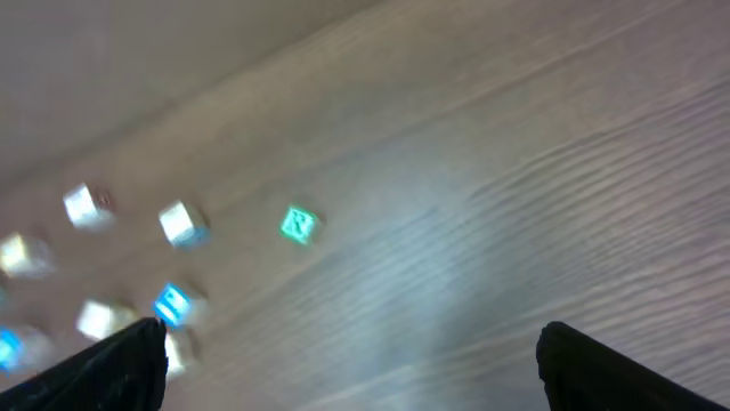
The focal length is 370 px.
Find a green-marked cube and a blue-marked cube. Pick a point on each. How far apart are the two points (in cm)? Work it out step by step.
Green-marked cube: at (299, 224), depth ≈ 34.5 cm
Blue-marked cube: at (171, 303), depth ≈ 34.7 cm
Gap across the image ≈ 14.3 cm
Depth gap = 34.7 − 34.5 = 0.2 cm
Straight-line distance = √(gap across the image² + depth gap²) = √(14.3² + 0.2²) = 14.3 cm
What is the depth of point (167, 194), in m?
0.417
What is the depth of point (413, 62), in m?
0.400
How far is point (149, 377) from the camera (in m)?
0.088
